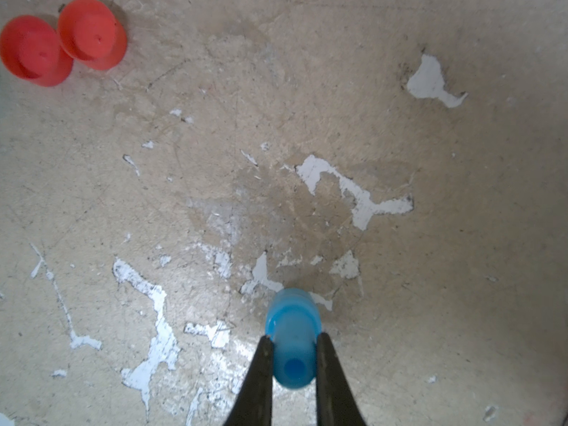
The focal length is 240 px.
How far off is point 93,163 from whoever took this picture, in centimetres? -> Approximately 12.0 cm.
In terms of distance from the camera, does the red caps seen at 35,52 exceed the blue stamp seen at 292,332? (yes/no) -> Yes.
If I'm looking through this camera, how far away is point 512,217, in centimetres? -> Approximately 12.4 cm.
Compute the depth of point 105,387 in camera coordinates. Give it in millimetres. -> Approximately 126 mm.
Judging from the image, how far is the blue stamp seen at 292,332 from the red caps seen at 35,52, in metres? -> Approximately 0.166 m.
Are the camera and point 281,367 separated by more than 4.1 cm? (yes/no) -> Yes.
